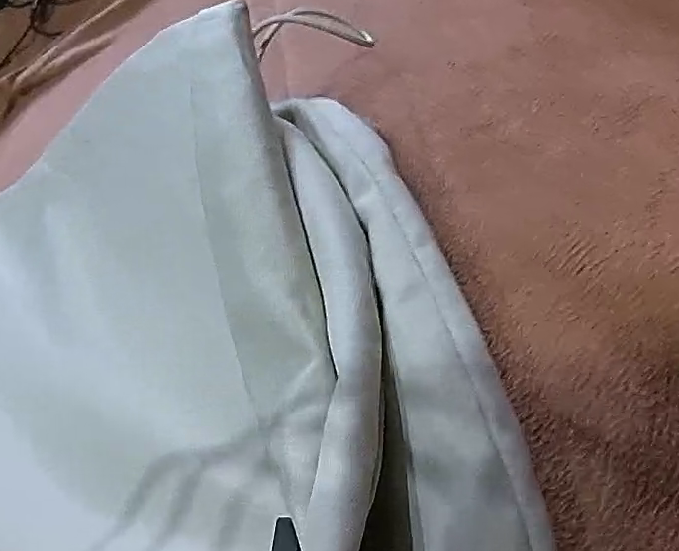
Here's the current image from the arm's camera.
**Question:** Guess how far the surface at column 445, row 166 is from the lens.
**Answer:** 6.6 inches

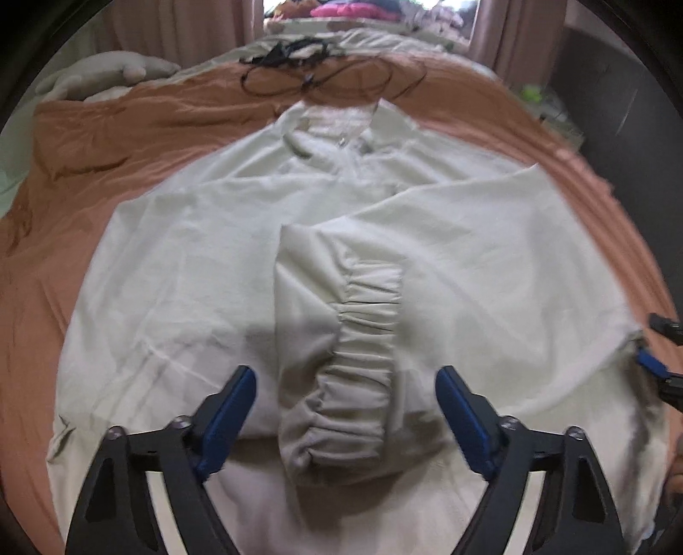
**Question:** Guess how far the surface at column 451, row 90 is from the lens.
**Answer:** 16.0 inches

